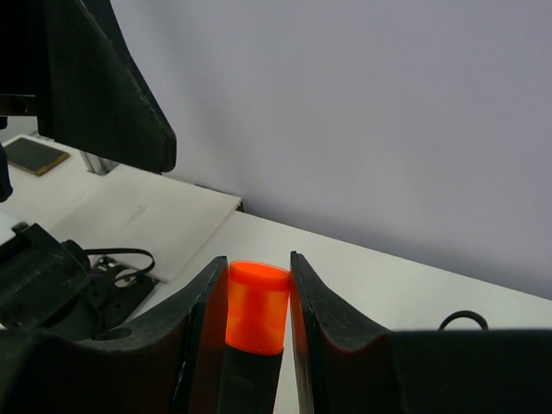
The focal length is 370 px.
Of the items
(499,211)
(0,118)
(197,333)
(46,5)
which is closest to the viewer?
(197,333)

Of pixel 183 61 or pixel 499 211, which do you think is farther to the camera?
pixel 183 61

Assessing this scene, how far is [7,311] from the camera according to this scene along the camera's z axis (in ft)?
0.971

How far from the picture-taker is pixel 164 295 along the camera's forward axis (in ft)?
1.472

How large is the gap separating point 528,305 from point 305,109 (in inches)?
12.93

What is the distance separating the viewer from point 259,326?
13.9 centimetres

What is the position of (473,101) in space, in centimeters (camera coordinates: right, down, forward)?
(17.9, -9.6, 33.3)

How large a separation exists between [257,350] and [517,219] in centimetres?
35.7

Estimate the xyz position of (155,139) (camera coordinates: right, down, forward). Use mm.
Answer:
(-39, -22, 119)

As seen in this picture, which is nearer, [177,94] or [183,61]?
[183,61]

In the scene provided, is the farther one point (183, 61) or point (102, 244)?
point (102, 244)

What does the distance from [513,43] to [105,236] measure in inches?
20.92

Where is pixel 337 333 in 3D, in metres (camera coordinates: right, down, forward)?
(0.012, 0.025, 0.072)

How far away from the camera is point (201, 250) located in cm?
50.2

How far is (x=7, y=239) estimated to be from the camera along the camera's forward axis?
0.322 metres

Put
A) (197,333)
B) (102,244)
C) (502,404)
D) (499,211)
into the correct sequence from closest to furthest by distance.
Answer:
(502,404)
(197,333)
(499,211)
(102,244)

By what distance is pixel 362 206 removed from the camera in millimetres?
470

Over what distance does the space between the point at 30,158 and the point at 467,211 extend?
771mm

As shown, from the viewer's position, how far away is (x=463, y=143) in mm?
360

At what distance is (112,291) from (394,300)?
338 millimetres

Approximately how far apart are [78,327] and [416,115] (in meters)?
0.400

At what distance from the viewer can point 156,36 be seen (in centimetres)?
45.9

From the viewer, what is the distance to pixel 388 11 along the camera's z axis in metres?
0.322
